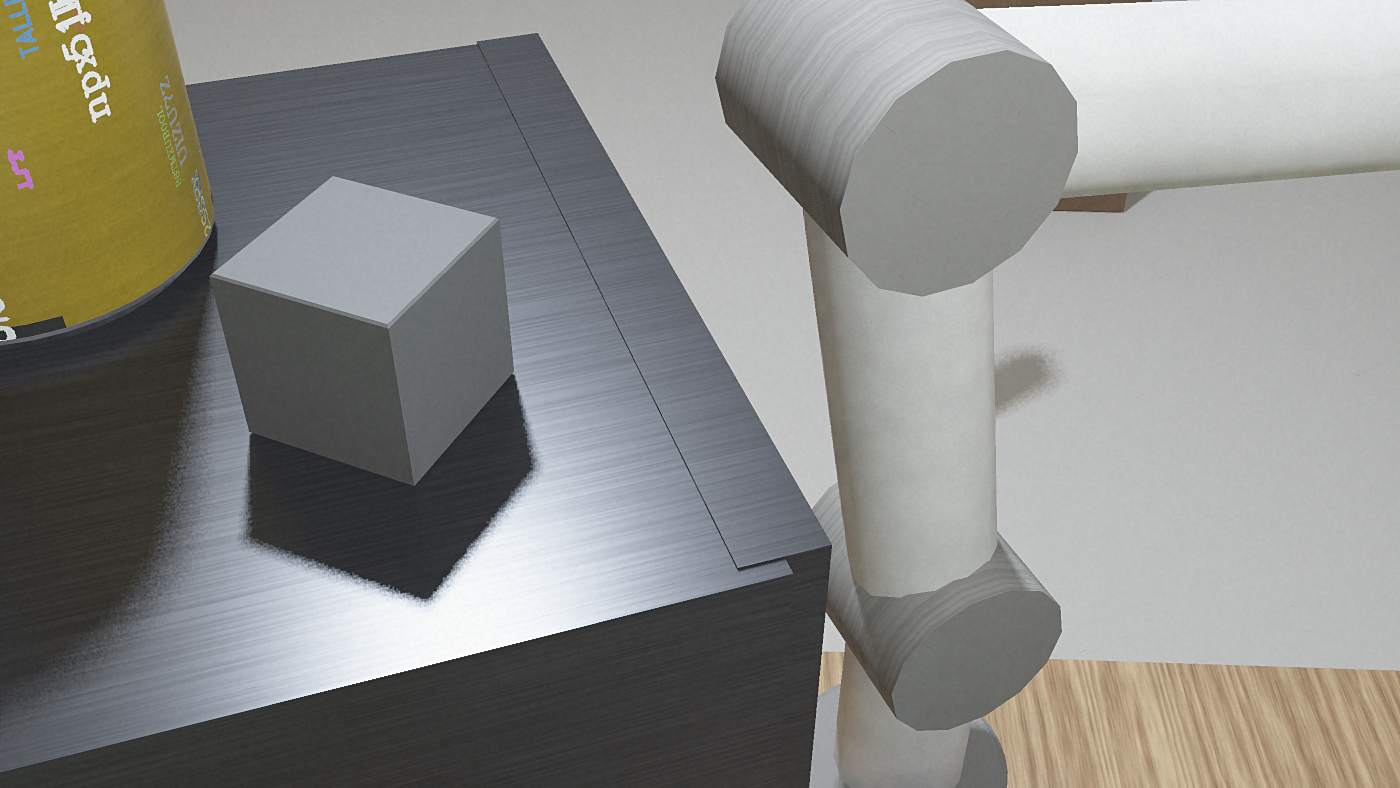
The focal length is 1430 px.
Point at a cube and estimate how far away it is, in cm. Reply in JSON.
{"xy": [368, 326], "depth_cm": 22.1}
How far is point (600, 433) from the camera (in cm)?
25.2
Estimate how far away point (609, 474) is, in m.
0.244
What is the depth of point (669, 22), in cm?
297.7
